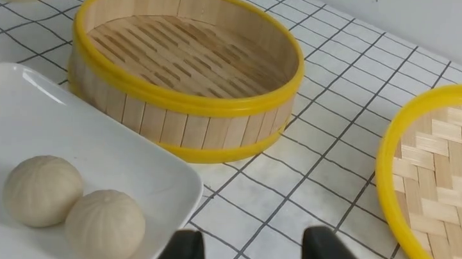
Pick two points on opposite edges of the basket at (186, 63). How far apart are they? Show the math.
Actual span ≈ 22.4 cm
Edge pixels: (83, 5), (287, 122)
Span in the image = √((287 - 83)² + (122 - 5)²) = 235 px
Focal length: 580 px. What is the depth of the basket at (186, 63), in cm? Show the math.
Depth = focal length · actual span / span in the image = 580 · 22.4 / 235 = 55.3 cm
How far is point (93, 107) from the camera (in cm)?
50.9
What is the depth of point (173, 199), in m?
0.448
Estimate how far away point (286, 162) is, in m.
0.532
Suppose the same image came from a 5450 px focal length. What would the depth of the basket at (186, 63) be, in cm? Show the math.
Depth = focal length · actual span / span in the image = 5450 · 22.4 / 235 = 519.5 cm
